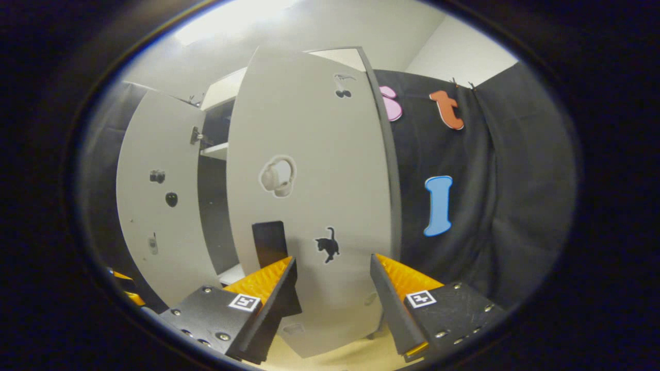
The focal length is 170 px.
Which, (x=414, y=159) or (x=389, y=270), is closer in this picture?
(x=389, y=270)

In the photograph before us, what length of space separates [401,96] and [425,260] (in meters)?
0.98

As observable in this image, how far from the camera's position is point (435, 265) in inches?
26.75

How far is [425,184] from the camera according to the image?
680mm

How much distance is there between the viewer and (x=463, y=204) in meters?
0.67

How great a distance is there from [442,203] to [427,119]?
1.587 feet

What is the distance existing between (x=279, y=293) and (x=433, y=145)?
0.86 meters

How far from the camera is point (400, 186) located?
0.69 m

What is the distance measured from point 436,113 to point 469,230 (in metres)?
0.76

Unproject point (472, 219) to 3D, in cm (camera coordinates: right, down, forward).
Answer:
(77.7, 18.6, 66.0)

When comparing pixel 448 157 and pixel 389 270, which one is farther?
pixel 448 157

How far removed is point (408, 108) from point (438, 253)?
0.86 m

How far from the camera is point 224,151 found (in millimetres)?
419

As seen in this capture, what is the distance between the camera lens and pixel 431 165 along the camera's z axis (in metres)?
0.68

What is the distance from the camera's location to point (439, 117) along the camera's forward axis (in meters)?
0.68

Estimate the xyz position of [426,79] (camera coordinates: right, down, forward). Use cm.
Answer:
(59.9, -78.2, 69.2)

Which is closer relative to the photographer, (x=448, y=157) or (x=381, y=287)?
(x=381, y=287)

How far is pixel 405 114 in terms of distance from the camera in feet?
2.25

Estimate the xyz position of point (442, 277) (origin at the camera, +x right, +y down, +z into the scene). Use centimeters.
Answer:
(64.6, 58.1, 67.9)

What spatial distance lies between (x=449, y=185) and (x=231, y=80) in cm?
106.2

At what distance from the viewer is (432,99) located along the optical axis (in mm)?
682
